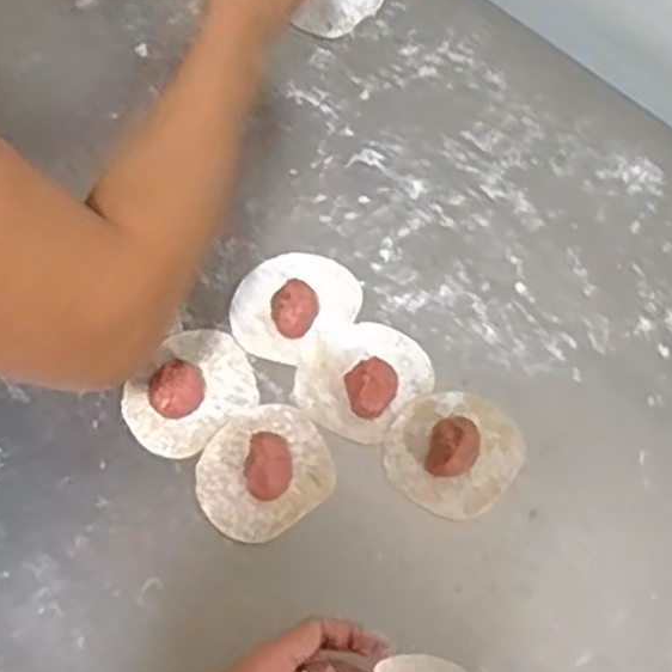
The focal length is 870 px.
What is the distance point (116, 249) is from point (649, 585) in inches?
14.82

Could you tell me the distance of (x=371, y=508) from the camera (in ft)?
1.78

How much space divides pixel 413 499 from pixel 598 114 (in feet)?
1.13

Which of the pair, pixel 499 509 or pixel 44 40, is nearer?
pixel 499 509

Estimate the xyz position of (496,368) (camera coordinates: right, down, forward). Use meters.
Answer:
(0.109, 0.023, 0.586)

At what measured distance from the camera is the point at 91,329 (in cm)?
41.3

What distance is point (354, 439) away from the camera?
559 millimetres

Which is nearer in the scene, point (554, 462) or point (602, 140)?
point (554, 462)

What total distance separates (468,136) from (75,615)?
437 mm

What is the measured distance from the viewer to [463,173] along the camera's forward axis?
0.66m

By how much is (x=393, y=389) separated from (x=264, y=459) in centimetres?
9.6

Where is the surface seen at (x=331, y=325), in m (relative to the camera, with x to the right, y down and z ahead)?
(-0.003, -0.006, 0.592)

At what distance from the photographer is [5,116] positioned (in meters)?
0.71

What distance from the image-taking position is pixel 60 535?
52.3 centimetres

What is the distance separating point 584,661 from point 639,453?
0.461ft

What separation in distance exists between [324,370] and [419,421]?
0.07m

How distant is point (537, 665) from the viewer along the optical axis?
0.51 meters

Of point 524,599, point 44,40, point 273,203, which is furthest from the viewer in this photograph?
point 44,40

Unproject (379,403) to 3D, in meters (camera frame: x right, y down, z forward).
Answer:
(0.028, 0.044, 0.560)

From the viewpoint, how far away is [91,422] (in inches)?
21.88

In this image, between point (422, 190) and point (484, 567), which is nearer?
point (484, 567)

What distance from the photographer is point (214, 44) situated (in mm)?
517

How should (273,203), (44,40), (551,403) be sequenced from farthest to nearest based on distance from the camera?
(44,40), (273,203), (551,403)
